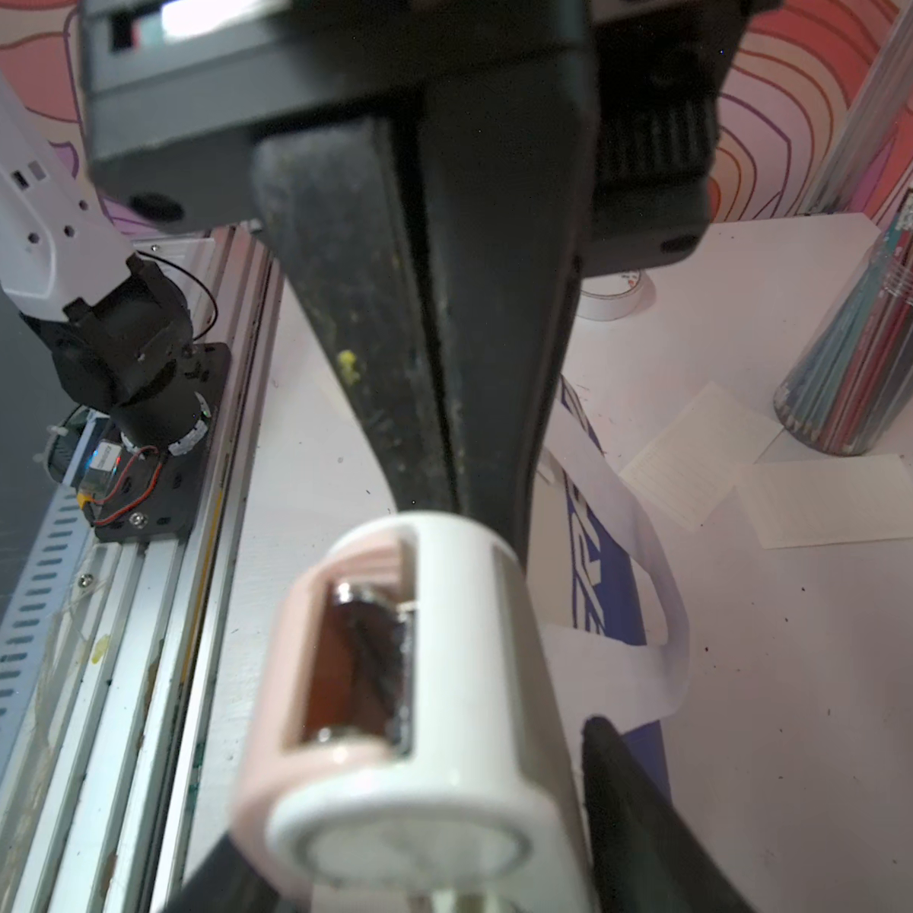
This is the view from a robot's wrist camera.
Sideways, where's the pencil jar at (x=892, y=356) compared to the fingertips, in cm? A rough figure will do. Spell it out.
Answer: right: thirty centimetres
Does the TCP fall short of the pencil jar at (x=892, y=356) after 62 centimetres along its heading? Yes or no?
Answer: no
